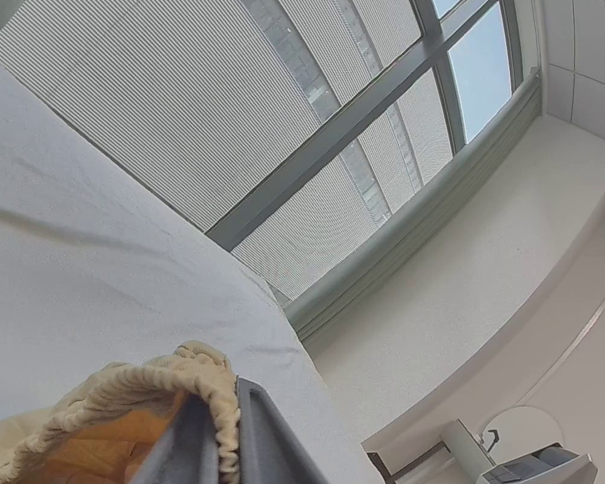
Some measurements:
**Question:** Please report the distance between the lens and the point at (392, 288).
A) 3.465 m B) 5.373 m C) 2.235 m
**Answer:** C

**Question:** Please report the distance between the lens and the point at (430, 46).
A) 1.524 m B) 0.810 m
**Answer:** A

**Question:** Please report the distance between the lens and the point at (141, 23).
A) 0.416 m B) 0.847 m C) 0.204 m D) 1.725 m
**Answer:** B

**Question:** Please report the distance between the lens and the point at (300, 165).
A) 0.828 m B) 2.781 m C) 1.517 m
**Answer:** C

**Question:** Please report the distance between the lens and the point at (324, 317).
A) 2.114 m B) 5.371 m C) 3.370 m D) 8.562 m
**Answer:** A

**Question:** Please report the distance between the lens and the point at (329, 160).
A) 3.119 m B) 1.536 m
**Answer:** B

